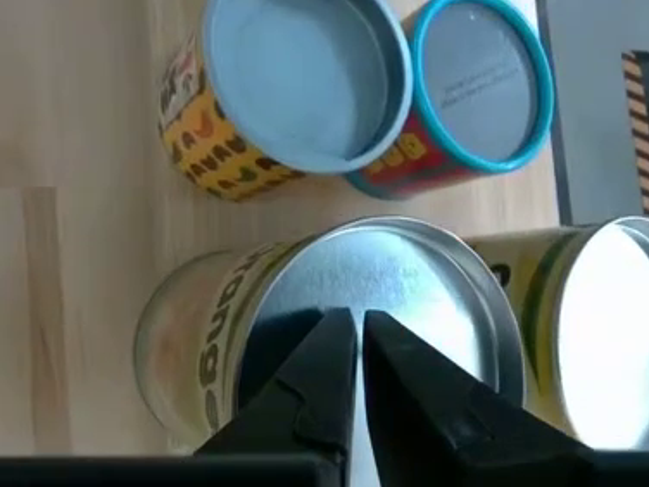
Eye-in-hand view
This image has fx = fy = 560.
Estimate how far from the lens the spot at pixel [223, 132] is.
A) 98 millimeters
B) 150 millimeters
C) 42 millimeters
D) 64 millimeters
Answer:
B) 150 millimeters
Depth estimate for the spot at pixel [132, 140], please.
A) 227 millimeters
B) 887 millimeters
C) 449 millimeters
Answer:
A) 227 millimeters
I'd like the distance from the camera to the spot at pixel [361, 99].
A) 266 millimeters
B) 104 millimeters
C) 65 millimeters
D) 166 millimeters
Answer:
D) 166 millimeters
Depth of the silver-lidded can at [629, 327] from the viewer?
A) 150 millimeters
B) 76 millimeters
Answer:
A) 150 millimeters
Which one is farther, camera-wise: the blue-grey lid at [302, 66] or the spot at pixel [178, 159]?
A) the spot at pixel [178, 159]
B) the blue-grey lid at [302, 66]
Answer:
A) the spot at pixel [178, 159]
